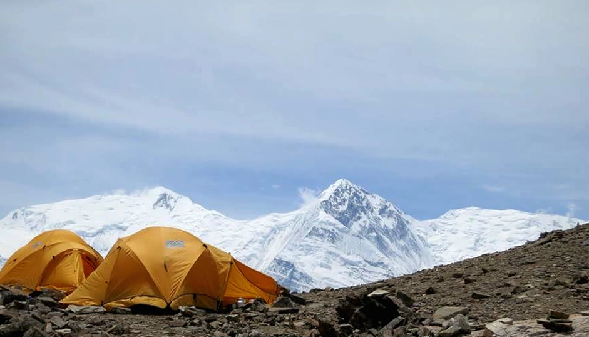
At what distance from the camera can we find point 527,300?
45.5ft

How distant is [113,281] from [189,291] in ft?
7.77

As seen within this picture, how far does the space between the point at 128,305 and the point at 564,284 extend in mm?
11914

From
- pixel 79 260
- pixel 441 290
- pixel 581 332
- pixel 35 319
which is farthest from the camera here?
pixel 79 260

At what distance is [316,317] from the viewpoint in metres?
15.9

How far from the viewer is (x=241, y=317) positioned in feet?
54.0

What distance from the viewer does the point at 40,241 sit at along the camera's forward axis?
25.3 metres

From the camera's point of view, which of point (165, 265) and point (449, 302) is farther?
point (165, 265)

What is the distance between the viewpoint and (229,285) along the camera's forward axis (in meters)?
20.2

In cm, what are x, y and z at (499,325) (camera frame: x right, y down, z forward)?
(371, 283, 1135)

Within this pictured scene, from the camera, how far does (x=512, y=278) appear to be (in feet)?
54.7

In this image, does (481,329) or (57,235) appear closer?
(481,329)

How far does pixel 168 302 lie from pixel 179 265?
4.79 ft

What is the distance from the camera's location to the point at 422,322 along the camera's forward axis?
1305cm

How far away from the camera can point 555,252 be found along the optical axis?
19.2 meters

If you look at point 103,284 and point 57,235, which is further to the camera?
point 57,235

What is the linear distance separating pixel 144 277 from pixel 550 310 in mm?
11907

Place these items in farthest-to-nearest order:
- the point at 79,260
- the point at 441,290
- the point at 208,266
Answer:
the point at 79,260, the point at 208,266, the point at 441,290

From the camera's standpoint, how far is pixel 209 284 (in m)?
19.7

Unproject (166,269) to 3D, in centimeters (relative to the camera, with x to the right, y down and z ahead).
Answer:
(-397, 311, 1942)

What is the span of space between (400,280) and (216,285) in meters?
6.28

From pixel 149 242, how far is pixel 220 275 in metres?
2.55

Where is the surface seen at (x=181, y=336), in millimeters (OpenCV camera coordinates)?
(-2541, 3769, 14074)
